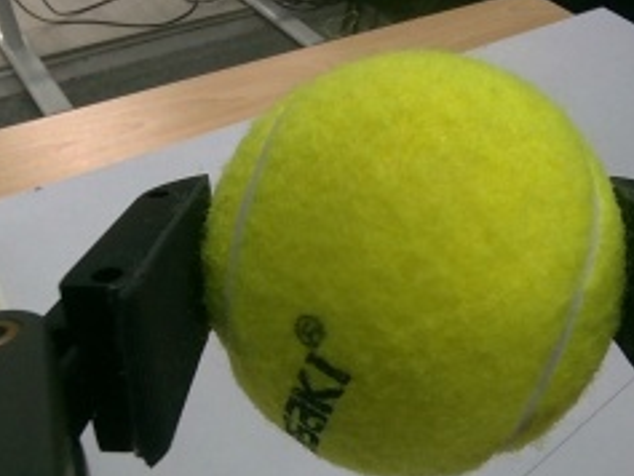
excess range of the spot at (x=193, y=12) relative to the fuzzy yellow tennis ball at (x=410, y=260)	202.2 cm
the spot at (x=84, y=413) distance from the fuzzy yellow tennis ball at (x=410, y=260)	4.8 cm
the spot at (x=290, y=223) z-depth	6.5 cm
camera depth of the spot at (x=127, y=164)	39.4 cm
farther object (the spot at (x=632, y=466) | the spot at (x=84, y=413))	The spot at (x=632, y=466)
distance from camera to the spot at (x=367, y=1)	211.6 cm
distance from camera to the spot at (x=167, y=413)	8.2 cm
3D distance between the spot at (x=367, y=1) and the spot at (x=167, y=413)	222.3 cm
